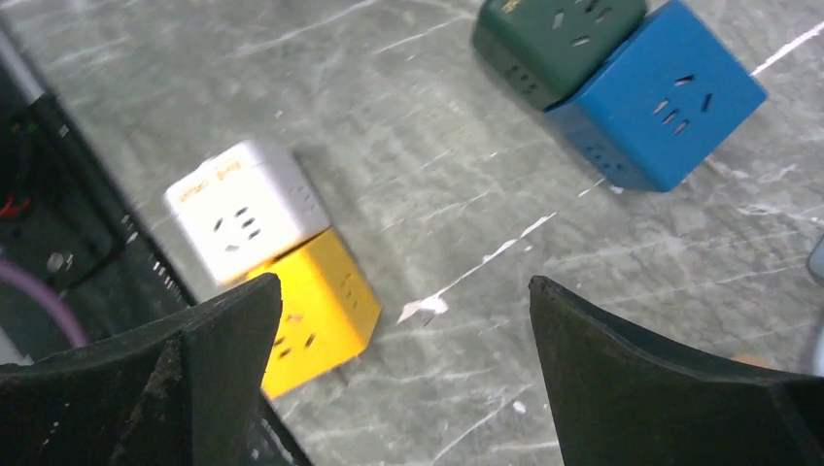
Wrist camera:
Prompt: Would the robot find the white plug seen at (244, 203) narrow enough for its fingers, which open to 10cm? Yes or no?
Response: Yes.

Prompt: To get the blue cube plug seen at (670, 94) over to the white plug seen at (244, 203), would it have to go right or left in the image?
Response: left

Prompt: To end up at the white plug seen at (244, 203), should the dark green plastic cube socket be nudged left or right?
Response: left

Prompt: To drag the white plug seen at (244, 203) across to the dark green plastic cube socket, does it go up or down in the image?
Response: up

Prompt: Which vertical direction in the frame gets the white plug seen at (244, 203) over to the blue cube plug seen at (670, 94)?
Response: up

